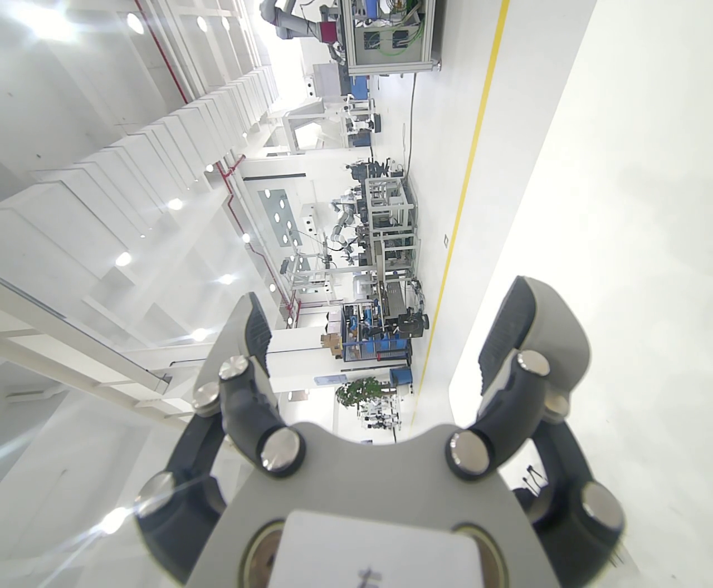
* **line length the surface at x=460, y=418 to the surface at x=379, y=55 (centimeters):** 306.6
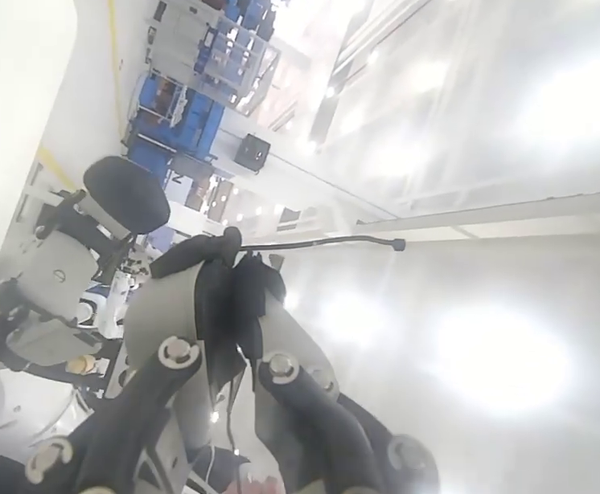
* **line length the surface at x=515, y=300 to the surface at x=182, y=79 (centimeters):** 520.2
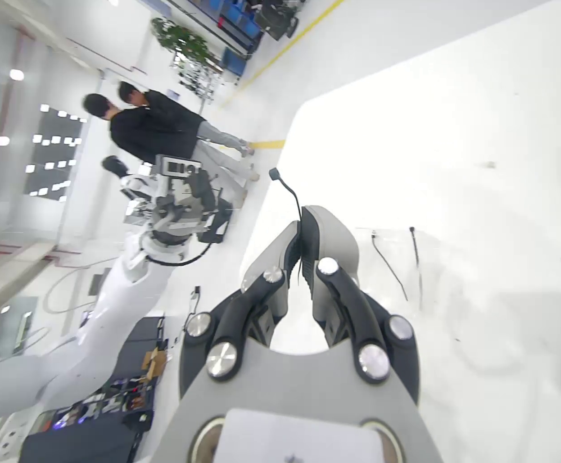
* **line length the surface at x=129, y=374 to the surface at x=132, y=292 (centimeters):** 450.5
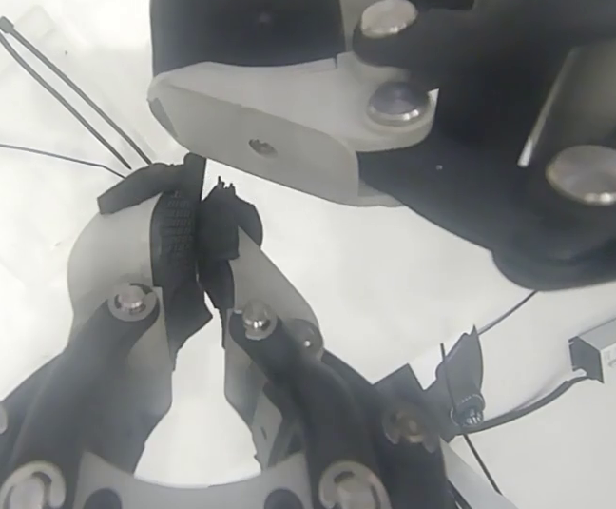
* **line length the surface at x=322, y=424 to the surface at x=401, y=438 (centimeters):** 1.4
